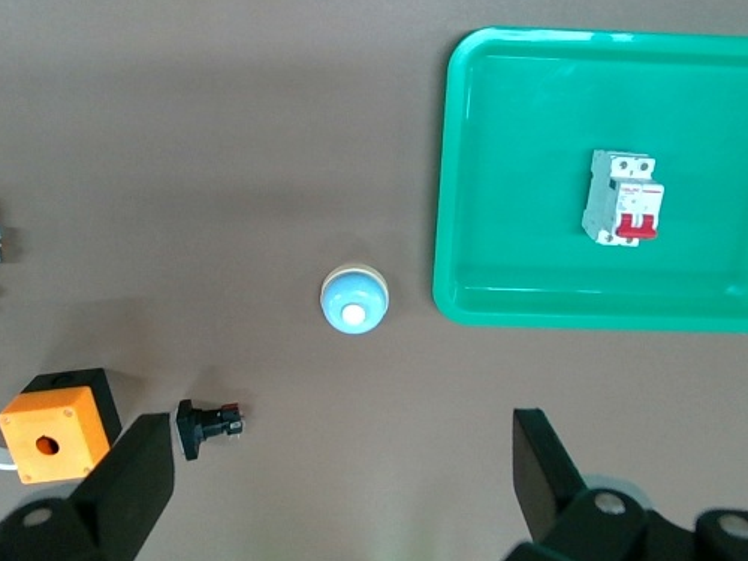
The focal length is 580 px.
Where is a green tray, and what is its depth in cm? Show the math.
Location: (738, 117)
Endpoints: (636, 328), (649, 35)
Size in pixels = sqrt((649 - 636)^2 + (328 - 35)^2) = 293 px
Physical size ≈ 26.0 cm
Distance = focal length * physical size / size in pixels = 580 * 26.0 / 293 = 51.5 cm
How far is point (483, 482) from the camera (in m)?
0.622
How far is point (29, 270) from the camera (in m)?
0.544
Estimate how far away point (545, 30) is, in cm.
45.9
